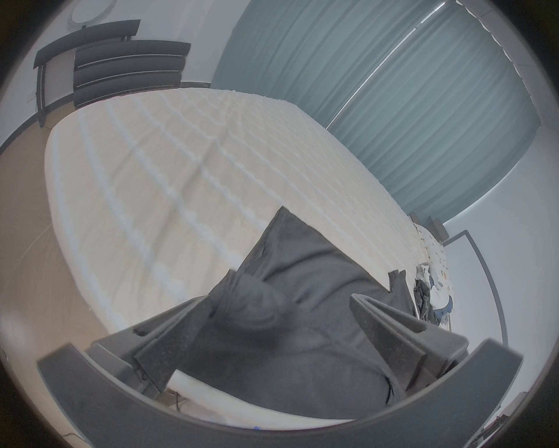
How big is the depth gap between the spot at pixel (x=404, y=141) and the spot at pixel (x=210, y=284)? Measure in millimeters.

897 mm

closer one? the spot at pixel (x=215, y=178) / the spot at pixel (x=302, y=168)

the spot at pixel (x=215, y=178)

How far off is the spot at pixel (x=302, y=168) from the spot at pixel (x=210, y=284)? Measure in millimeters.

393 mm

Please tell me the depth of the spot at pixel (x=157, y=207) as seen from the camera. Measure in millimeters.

170 mm

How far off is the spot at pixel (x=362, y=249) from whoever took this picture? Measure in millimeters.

380 mm

